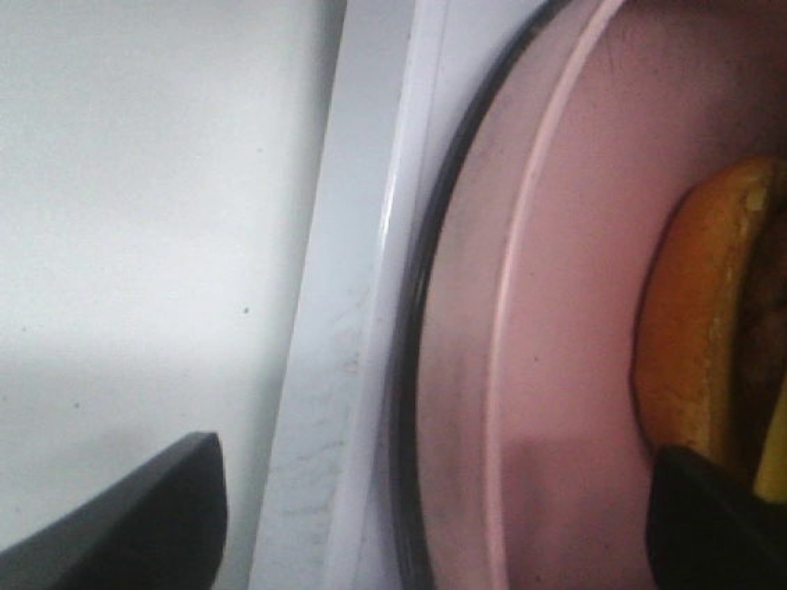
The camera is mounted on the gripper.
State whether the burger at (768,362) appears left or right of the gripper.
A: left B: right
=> B
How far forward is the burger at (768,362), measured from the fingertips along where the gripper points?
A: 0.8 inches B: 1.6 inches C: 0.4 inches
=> B
